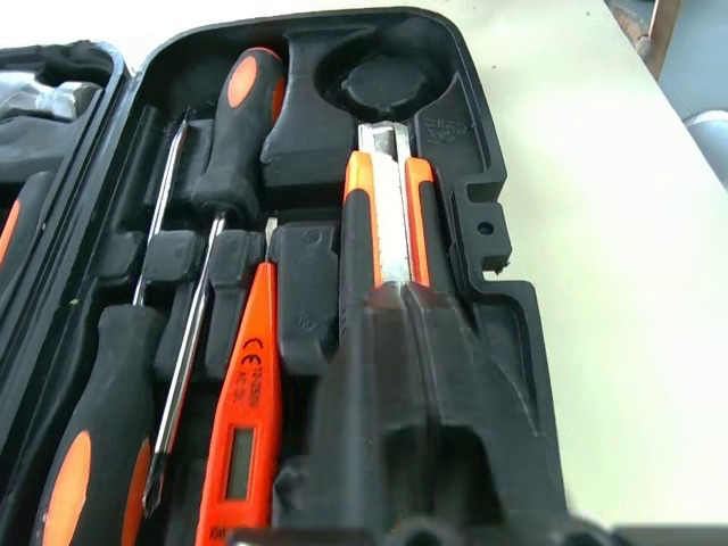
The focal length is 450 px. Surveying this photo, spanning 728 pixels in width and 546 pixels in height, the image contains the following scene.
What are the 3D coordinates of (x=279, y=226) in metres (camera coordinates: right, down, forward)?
(-0.027, -0.015, 0.143)

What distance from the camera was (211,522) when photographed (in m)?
0.103

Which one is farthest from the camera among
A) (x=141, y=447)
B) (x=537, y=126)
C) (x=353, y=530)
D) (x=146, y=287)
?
(x=537, y=126)

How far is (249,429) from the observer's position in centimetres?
11.3

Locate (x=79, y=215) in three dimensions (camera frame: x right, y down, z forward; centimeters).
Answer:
(-9.5, -1.9, 14.8)

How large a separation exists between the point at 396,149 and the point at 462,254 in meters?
0.048

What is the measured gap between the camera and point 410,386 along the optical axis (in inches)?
2.52

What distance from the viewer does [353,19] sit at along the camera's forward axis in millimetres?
190

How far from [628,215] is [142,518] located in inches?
6.68

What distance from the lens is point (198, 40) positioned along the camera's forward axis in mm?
193

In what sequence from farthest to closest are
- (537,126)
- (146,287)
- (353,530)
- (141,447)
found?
(537,126) → (146,287) → (141,447) → (353,530)

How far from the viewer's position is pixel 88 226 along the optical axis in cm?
14.4

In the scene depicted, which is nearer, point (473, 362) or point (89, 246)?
point (473, 362)

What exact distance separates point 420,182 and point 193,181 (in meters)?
0.084

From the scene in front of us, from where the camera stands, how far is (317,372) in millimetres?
123

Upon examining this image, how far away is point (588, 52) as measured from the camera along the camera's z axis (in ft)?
0.635

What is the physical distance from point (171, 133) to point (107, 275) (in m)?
0.070

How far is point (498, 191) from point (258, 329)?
0.084 m

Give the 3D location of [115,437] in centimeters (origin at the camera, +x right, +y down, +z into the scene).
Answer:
(-6.4, 4.2, 11.3)

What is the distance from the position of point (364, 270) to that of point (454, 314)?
0.045m

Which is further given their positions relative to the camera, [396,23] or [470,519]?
[396,23]

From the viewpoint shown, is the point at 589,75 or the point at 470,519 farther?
the point at 589,75

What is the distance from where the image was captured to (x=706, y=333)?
12.7 cm
